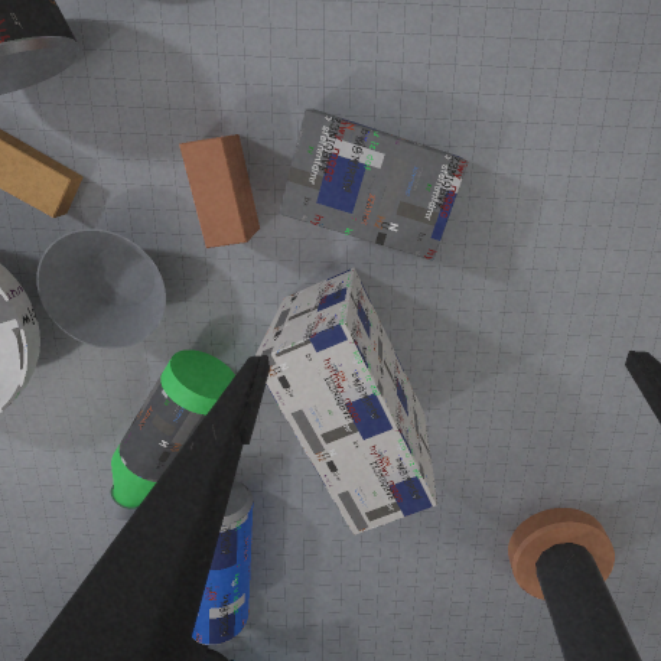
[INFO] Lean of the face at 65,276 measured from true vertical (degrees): 31°
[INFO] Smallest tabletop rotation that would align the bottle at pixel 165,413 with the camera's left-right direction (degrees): 58°
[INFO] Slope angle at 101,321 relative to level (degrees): 59°
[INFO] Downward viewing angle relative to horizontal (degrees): 66°
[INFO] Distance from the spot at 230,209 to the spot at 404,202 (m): 0.112 metres
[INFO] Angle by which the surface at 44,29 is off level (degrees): 70°
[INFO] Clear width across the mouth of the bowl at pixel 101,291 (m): 0.085 metres
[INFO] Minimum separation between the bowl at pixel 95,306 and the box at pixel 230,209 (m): 0.040 metres
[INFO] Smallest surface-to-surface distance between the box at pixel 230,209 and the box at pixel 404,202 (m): 0.024 metres
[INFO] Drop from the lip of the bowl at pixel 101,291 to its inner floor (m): 0.032 metres
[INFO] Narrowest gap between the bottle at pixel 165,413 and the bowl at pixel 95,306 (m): 0.023 metres
